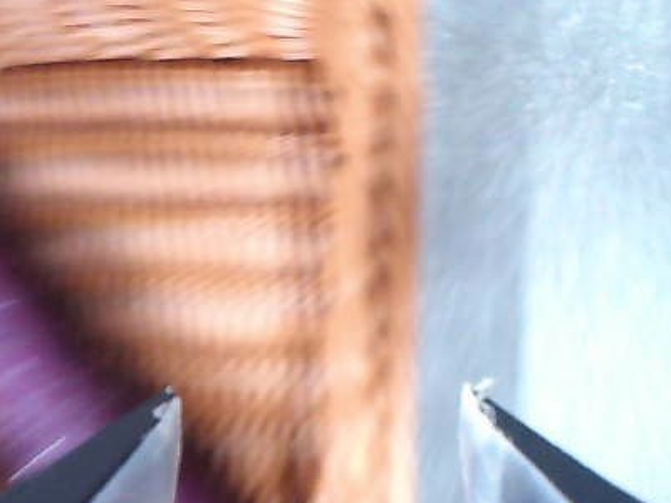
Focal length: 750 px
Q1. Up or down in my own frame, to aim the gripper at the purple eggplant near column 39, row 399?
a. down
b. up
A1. a. down

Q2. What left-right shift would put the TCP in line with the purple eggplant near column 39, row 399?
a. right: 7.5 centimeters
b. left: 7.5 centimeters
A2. b. left: 7.5 centimeters

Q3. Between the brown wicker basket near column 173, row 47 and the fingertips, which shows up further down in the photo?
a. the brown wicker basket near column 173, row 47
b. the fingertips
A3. b. the fingertips

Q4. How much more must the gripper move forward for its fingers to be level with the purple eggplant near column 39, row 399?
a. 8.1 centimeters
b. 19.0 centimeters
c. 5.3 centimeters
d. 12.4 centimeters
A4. c. 5.3 centimeters

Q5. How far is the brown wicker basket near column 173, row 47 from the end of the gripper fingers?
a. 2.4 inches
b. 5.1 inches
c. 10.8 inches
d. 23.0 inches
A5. b. 5.1 inches

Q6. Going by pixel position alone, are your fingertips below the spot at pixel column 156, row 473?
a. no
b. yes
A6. a. no

